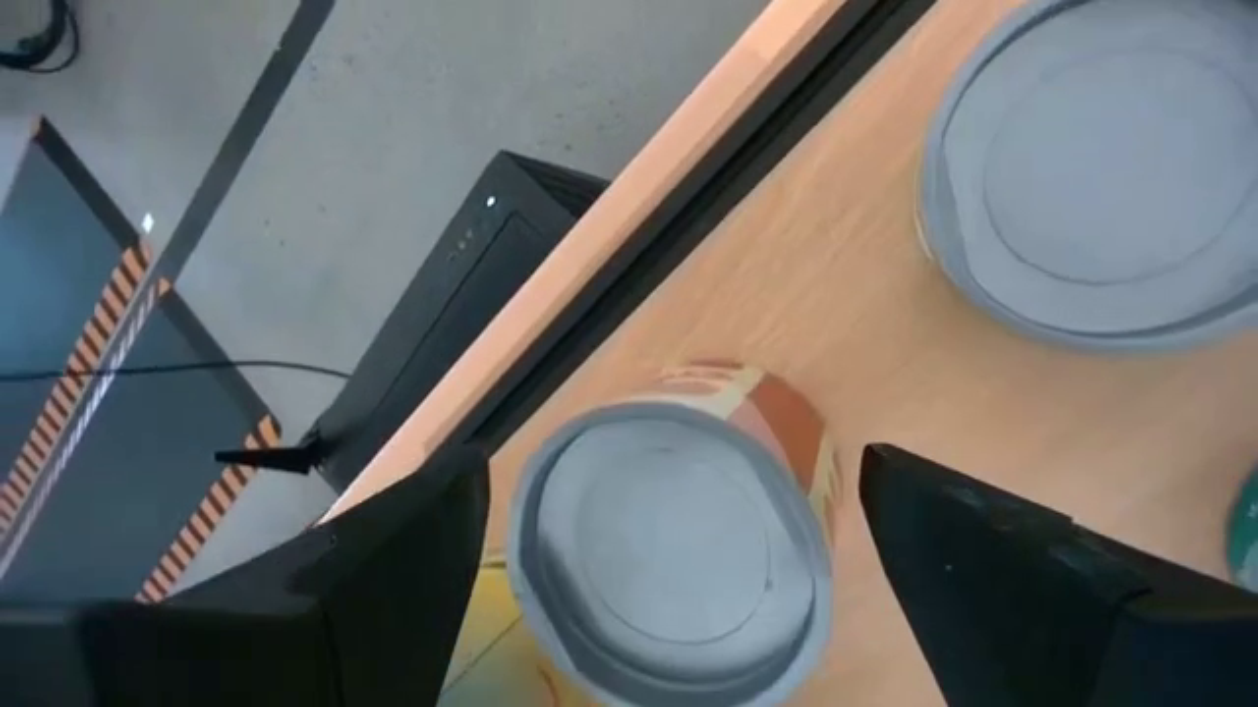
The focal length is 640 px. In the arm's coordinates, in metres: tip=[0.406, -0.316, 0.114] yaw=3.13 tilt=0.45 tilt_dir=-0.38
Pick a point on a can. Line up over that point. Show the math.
Can: at (669, 556)
Going straight down, the gripper lands at: (717, 435)
Gap right in the image ~ -0.008 m
Gap up in the image ~ -0.027 m
Image right, in the arm's axes = (cos(yaw), sin(yaw)) = (cos(3.13), sin(3.13)) = (-1.000, 0.012)
Image up, in the arm's axes = (-sin(yaw), cos(yaw)) = (-0.012, -1.000)
Move = gap right * image right + gap up * image up = -0.008 * (-1.000, 0.012) + (-0.027) * (-0.012, -1.000) = (0.008, 0.027) m
Goal = tip + move = (0.406, -0.316) + (0.008, 0.027) = (0.414, -0.289) m
Length of the move = sqrt(0.008**2 + 0.027**2) = 0.028 m
Lined up to begin with (within 0.02 m)? 0.028 >= 0.02, so no
